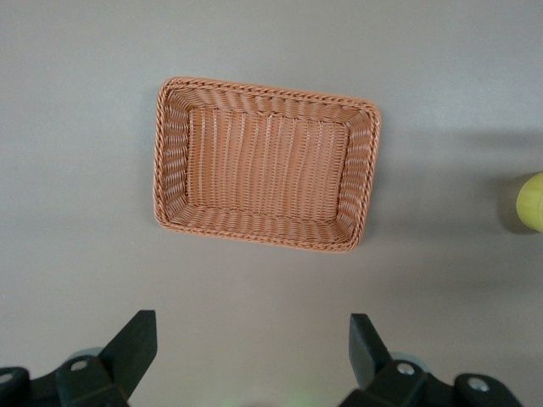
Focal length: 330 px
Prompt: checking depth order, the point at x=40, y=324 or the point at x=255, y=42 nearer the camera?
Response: It's the point at x=255, y=42.

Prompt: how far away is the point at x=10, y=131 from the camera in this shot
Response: Close to 57.9 centimetres.

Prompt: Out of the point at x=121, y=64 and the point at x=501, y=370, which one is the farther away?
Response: The point at x=501, y=370, I'd say.

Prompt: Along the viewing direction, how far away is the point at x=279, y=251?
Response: The point at x=279, y=251 sits about 60.9 centimetres away.

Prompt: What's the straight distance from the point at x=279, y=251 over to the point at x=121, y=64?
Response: It's about 42.3 centimetres.

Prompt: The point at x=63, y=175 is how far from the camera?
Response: About 59.3 centimetres from the camera.

